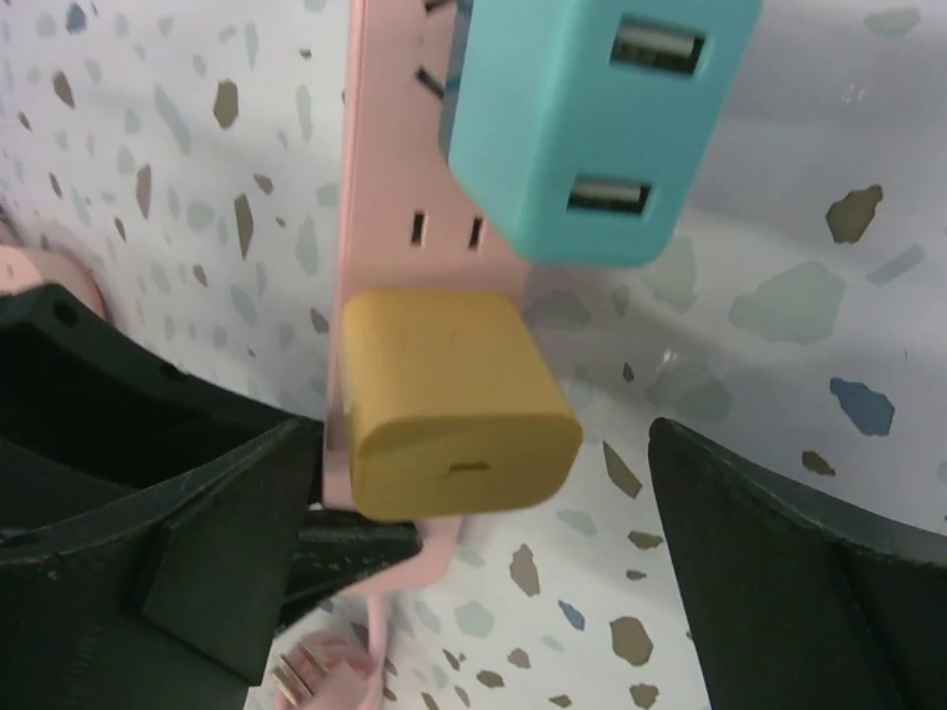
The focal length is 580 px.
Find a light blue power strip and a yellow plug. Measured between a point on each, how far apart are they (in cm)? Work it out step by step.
Light blue power strip: pixel (583, 104), depth ≈ 7.0 cm
Yellow plug: pixel (462, 422), depth ≈ 9.9 cm
Offset in the image plane ≈ 4.4 cm
Depth offset = 9.9 − 7.0 = 2.9 cm
Straight-line distance = √(offset in the image plane² + depth offset²) = √(4.4² + 2.9²) = 5.3 cm
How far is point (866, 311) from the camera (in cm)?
12.4
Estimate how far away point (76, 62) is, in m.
0.270
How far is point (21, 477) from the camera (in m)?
0.123
